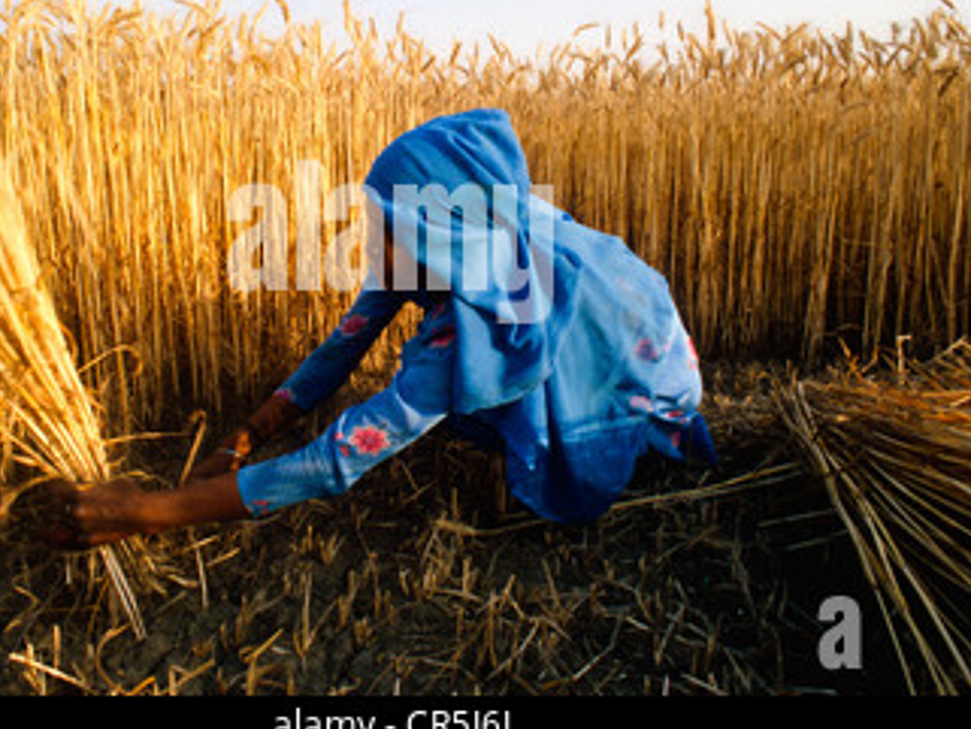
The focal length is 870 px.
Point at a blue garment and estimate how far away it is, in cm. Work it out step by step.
Location: (500, 337)
Edge pixels: (367, 282), (712, 446)
Apparent size = sqrt((712 - 367)**2 + (446 - 282)**2) = 382 px
Physical size ~ 62.0 cm
Depth = focal length * physical size / apparent size = 870 * 62.0 / 382 = 141.2 cm
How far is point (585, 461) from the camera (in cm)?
146.1
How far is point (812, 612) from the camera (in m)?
1.32
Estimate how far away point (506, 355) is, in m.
1.34
